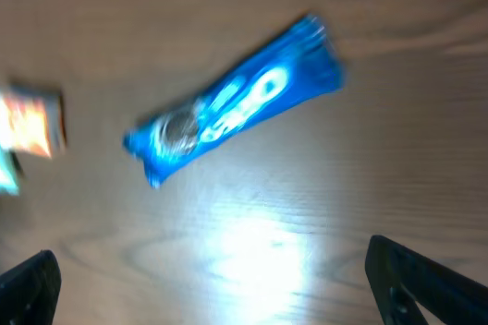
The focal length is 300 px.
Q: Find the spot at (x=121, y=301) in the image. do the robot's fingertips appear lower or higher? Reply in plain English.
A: The robot's fingertips are higher in the image.
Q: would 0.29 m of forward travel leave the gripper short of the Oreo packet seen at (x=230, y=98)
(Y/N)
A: N
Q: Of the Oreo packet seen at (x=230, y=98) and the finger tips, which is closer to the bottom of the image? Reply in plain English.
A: The finger tips are nearer the bottom of the image than the Oreo packet seen at (x=230, y=98).
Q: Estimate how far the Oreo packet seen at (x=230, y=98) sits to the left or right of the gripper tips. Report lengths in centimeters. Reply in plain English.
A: The sideways correction needed to align the end effector with the Oreo packet seen at (x=230, y=98) is 2.1 cm to the right.
